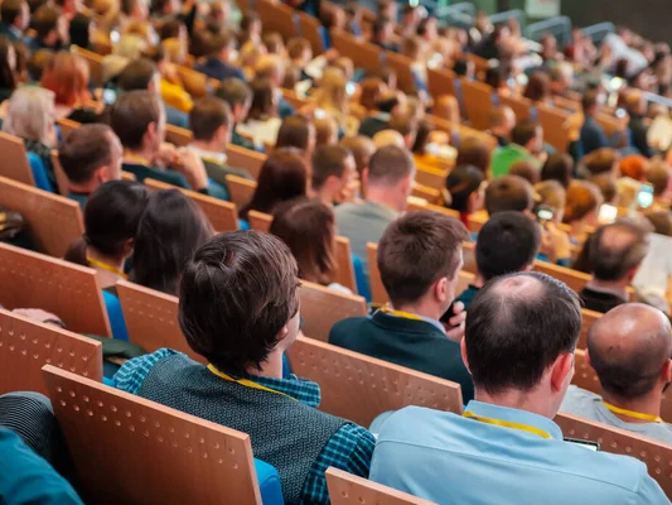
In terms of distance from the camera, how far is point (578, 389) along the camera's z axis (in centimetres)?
289

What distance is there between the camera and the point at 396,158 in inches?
197

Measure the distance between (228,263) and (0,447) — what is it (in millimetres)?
849

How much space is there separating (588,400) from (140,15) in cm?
785

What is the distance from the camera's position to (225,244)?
2.17m

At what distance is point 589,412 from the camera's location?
2.76 m

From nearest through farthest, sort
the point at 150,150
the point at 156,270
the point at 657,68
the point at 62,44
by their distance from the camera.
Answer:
the point at 156,270 < the point at 150,150 < the point at 62,44 < the point at 657,68

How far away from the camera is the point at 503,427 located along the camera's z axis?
197 centimetres

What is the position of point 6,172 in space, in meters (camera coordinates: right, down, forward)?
(-1.50, -0.37, 4.80)

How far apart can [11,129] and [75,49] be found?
341 cm

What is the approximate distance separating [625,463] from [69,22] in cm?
775

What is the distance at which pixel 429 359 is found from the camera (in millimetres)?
2884

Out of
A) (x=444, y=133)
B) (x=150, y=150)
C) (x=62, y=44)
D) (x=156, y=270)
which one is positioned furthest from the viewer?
(x=444, y=133)

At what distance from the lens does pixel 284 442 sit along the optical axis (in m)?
2.05

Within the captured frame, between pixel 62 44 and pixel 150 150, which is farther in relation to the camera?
pixel 62 44

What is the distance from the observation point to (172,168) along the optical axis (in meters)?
5.28

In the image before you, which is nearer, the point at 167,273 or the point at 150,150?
the point at 167,273

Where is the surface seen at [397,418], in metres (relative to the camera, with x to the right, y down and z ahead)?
(0.12, 0.32, 2.04)

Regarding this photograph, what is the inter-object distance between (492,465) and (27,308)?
1800mm

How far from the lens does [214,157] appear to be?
19.0 feet

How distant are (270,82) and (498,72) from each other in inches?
212

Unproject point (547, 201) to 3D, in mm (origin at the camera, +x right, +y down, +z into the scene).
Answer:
(1128, -272, 5577)
